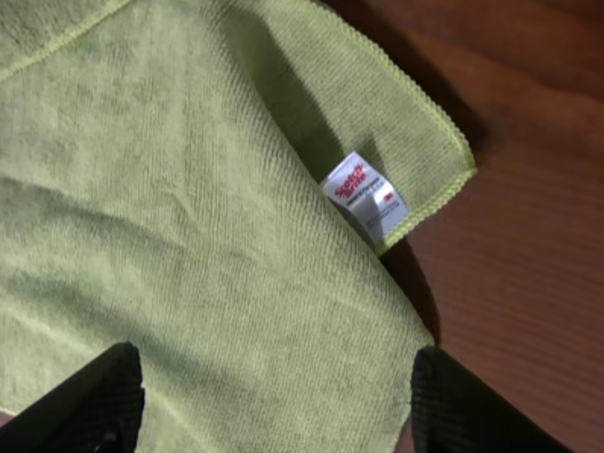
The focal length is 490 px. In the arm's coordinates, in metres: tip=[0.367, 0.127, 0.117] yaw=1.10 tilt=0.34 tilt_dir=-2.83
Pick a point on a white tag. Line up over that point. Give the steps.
White tag: at (357, 187)
Spot straight below the gripper: (343, 232)
Offset right in the image ≈ 0.004 m
Offset up in the image ≈ 0.019 m
Image right, in the arm's axes = (cos(yaw), sin(yaw)) = (cos(1.10), sin(1.10)) = (0.454, 0.891)
Image up, in the arm's axes = (-sin(yaw), cos(yaw)) = (-0.891, 0.454)
Move = offset right * image right + offset up * image up = 0.004 * (0.454, 0.891) + 0.019 * (-0.891, 0.454) = (-0.015, 0.012) m
Target = tip + move = (0.367, 0.127) + (-0.015, 0.012) = (0.352, 0.139) m
Length of the move = sqrt((-0.015)^2 + 0.012^2) = 0.019 m
Lined up already (within 0.02 m)? 0.019 < 0.02, so yes
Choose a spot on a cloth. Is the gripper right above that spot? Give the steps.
Cloth: at (144, 95)
Spot straight below the gripper: (343, 232)
Offset right in the image ≈ -0.091 m
Offset up in the image ≈ 0.057 m
Image right, in the arm's axes = (cos(yaw), sin(yaw)) = (cos(1.10), sin(1.10)) = (0.454, 0.891)
Image up, in the arm's axes = (-sin(yaw), cos(yaw)) = (-0.891, 0.454)
Move = offset right * image right + offset up * image up = -0.091 * (0.454, 0.891) + 0.057 * (-0.891, 0.454) = (-0.092, -0.055) m
Target = tip + move = (0.367, 0.127) + (-0.092, -0.055) = (0.275, 0.072) m
Length of the move = sqrt((-0.092)^2 + (-0.055)^2) = 0.107 m
Lined up (within 0.02 m)? 0.107 >= 0.02, so no
